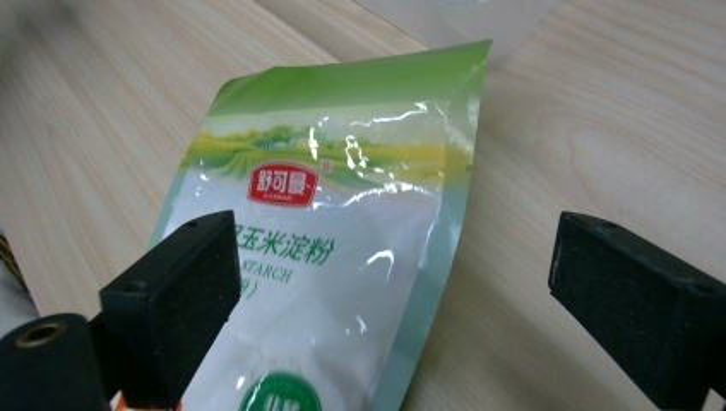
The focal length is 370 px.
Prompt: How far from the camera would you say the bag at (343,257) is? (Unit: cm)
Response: 13.6 cm.

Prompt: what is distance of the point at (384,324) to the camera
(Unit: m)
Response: 0.125 m.

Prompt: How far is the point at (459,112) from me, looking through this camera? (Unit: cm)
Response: 13.1 cm.

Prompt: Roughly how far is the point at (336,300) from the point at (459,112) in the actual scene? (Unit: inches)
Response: 3.1 in.

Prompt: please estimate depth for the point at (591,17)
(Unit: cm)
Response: 15.8 cm.

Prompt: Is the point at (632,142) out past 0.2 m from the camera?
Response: No.

